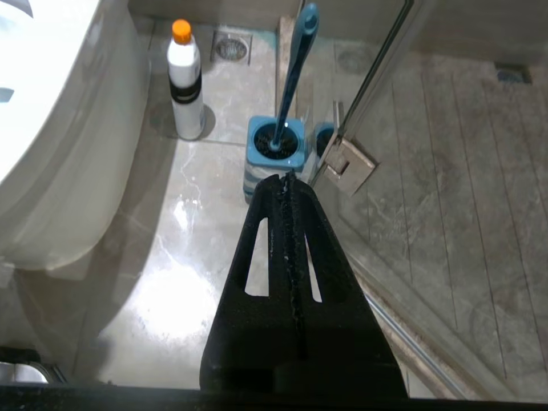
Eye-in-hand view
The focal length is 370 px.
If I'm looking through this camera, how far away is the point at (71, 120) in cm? Roughly 42.2 cm from the viewpoint.
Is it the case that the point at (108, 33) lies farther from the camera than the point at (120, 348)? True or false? False
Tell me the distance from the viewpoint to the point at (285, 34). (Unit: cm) I'd estimate 92.0 cm.
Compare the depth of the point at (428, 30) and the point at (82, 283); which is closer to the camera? the point at (428, 30)
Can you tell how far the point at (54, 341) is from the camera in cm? Somewhere near 64.5 cm.
